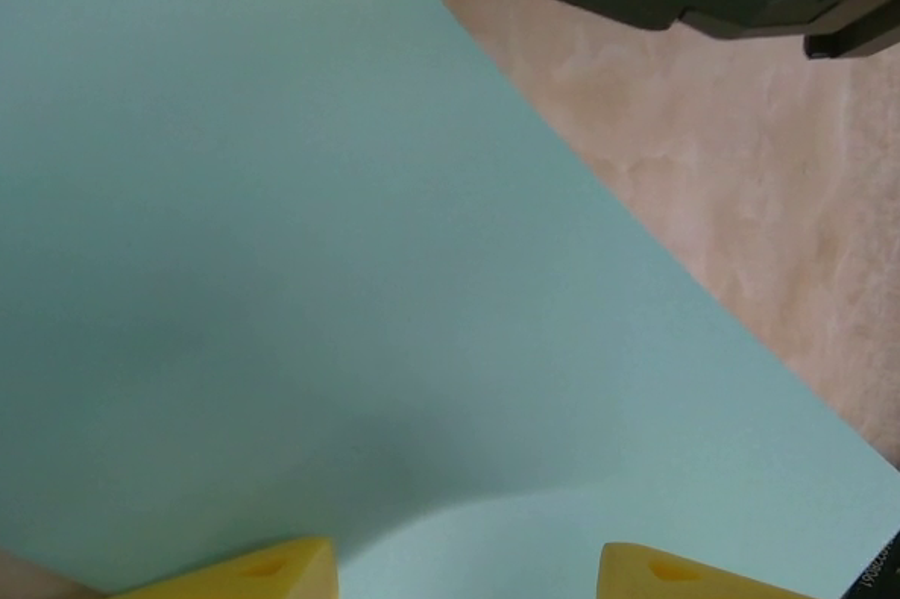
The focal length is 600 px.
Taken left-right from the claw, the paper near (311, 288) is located 2.3 cm left.
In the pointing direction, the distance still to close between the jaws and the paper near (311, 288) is 1.3 cm.
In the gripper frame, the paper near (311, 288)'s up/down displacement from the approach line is 4.2 cm up.
